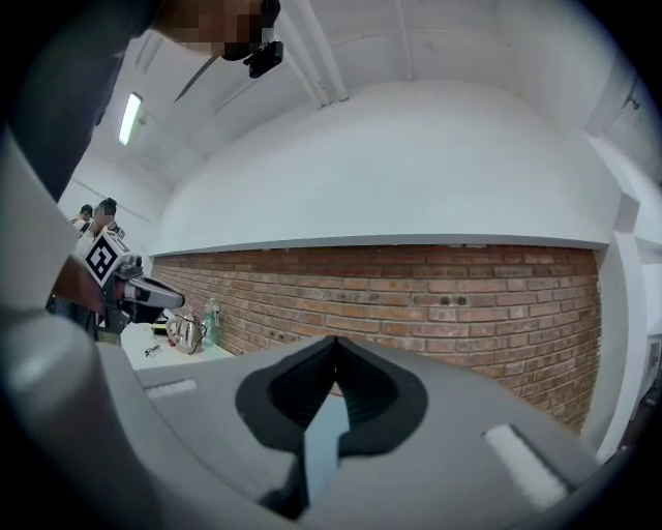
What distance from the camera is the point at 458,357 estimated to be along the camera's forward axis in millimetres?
437

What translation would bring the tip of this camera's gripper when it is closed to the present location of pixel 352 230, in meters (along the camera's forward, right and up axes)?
(0.472, 0.072, 0.175)

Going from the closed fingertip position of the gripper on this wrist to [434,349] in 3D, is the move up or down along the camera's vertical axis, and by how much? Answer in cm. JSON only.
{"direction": "down", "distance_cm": 26.6}

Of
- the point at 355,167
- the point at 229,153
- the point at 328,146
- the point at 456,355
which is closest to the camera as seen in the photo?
the point at 456,355

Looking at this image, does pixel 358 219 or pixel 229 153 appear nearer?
pixel 358 219

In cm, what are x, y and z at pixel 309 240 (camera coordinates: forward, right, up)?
(66.1, -10.7, 9.5)

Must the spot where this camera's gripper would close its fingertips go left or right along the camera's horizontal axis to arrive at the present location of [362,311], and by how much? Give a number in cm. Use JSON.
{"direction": "right", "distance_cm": 11.9}

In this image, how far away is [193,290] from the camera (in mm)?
1090

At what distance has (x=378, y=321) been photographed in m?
0.58

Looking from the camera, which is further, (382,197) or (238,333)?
(238,333)

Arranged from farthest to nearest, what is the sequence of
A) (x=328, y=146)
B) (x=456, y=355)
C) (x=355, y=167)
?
(x=328, y=146) → (x=355, y=167) → (x=456, y=355)

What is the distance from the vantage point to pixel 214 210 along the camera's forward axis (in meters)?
1.04

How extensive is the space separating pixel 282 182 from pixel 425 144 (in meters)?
0.77

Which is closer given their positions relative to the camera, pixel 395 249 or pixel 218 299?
pixel 395 249

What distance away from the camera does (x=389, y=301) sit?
58.9 centimetres

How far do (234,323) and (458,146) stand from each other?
152.5cm

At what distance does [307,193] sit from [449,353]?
907 mm

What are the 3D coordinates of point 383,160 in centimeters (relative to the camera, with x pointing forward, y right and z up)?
(62.2, 21.9, 46.2)

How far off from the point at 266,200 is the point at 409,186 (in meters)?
0.73

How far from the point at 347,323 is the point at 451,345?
415mm

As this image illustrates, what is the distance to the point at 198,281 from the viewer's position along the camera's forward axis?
109.7 centimetres

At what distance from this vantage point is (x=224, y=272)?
0.98 m

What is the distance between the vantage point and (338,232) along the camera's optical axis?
1.952 feet

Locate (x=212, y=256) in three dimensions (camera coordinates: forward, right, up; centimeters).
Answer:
(109.4, -100.0, 5.5)

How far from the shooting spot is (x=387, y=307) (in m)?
0.58

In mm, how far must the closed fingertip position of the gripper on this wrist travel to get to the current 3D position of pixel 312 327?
607

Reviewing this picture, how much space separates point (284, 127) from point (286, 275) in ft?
4.26
